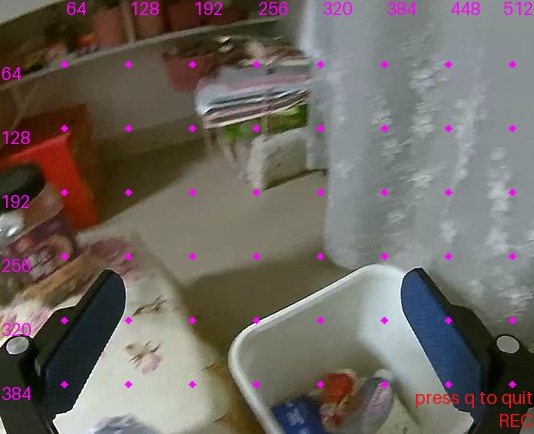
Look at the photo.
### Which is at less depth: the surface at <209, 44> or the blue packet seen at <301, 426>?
The blue packet seen at <301, 426> is the nearer one.

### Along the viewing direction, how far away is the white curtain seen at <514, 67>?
Maybe 244mm.

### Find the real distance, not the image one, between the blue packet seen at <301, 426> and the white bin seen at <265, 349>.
Around 178mm.

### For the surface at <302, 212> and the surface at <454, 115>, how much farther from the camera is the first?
That's about 474mm.

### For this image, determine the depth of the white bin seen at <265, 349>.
Roughly 363mm.

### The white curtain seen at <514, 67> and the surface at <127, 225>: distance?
Approximately 961mm.

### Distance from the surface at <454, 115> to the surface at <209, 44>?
Straight line: 887mm.

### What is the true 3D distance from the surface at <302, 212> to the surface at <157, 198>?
Looks like 453mm.

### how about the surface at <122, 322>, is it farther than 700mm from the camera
no

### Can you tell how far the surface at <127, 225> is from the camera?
Estimated at 931mm.

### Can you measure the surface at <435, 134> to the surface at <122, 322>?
Roughly 493mm.

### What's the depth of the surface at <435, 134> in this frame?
I'd say 452mm.

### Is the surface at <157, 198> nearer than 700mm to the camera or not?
no

